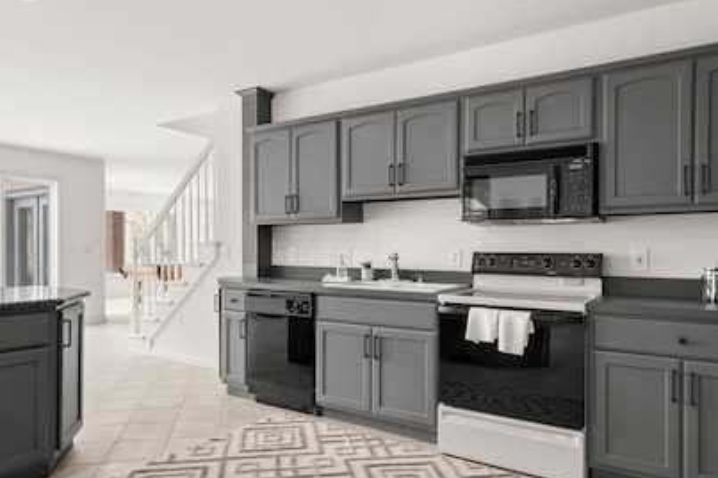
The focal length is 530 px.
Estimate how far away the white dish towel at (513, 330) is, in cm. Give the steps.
Opposite edges: (515, 310), (515, 356)
Physical size: about 23.5 cm
Size in the image = 356 - 310 = 46 px
Depth = focal length * physical size / size in the image = 530 * 23.5 / 46 = 270.8 cm
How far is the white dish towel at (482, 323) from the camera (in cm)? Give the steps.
Opposite edges: (478, 307), (478, 343)
Physical size: about 19.8 cm
Size in the image = 343 - 307 = 36 px
Depth = focal length * physical size / size in the image = 530 * 19.8 / 36 = 291.5 cm
